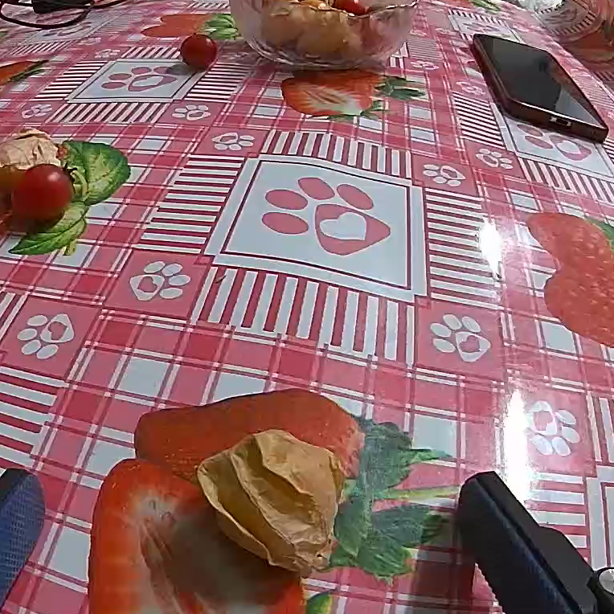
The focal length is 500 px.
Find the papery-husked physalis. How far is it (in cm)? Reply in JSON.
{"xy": [276, 499], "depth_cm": 9.1}
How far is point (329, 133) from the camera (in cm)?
21.7
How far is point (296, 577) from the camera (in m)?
0.10
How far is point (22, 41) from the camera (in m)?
0.35
